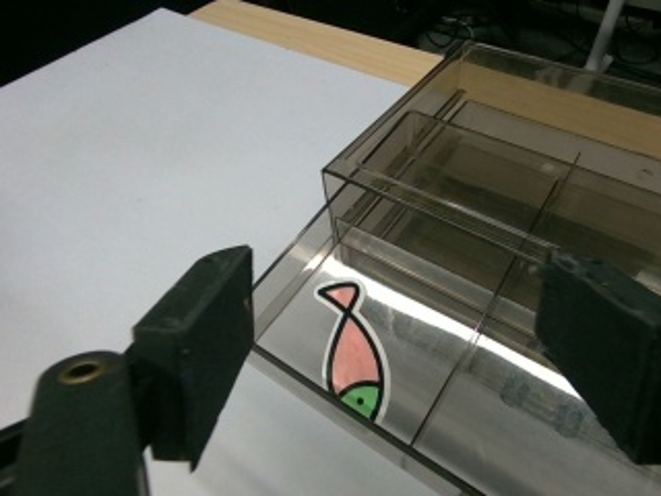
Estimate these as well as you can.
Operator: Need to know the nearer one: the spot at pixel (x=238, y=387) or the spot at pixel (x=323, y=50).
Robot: the spot at pixel (x=238, y=387)
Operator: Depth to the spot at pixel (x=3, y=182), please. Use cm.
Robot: 36.3 centimetres
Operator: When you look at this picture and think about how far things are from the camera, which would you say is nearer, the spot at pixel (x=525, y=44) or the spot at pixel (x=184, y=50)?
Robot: the spot at pixel (x=184, y=50)
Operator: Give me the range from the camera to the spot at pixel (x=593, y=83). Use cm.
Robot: 20.7 centimetres
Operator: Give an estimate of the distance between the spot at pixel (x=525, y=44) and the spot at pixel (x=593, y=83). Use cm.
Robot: 156.1 centimetres
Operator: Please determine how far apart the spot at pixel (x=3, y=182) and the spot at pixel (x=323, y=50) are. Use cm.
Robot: 31.7 centimetres
